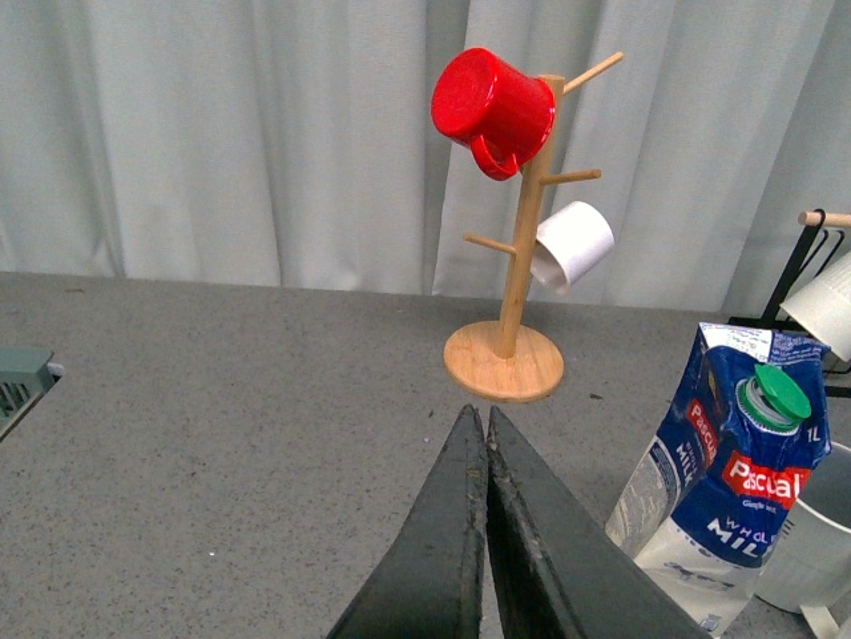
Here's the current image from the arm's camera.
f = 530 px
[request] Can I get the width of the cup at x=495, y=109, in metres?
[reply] It's about 0.07 metres across.
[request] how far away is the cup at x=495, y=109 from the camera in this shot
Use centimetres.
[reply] Estimated at 37 centimetres.
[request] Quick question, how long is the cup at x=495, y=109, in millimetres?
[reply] About 94 millimetres, I think.
